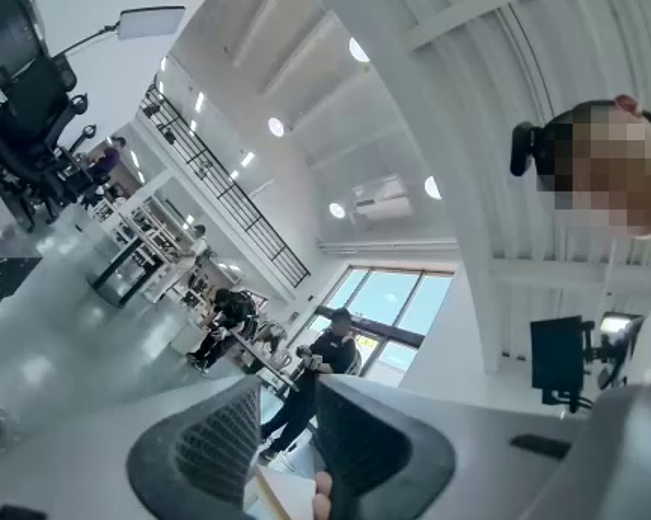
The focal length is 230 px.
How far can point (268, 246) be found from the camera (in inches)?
262.98

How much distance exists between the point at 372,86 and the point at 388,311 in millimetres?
4969

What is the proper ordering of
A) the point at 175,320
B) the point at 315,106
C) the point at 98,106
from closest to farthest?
the point at 98,106 < the point at 175,320 < the point at 315,106

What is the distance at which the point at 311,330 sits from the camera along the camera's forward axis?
6.002 meters

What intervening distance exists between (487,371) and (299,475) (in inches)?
107.19

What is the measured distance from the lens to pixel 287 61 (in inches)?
181.24

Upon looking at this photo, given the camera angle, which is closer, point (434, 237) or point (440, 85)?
point (440, 85)

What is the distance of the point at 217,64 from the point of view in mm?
5089

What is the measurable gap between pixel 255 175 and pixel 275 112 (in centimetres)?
217.2

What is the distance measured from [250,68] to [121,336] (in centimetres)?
735.5

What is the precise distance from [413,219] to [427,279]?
1.765 m

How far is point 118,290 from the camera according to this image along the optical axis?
6.904 feet

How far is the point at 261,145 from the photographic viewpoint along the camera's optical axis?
6.400 metres

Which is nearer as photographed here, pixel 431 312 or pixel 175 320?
pixel 175 320

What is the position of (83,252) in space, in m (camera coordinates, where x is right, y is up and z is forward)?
(-2.991, 0.113, 1.892)

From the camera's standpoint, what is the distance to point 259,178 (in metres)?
7.210

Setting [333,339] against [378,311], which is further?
[378,311]

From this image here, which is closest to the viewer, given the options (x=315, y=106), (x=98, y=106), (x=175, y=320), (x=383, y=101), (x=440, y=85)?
(x=440, y=85)

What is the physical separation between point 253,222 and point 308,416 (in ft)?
17.860

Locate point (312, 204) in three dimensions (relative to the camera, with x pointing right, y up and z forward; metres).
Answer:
(-0.408, 1.894, 7.577)

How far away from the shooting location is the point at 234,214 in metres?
6.016

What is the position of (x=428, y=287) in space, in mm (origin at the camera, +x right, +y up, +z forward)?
(2340, -600, 5012)

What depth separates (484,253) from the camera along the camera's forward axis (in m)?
1.793
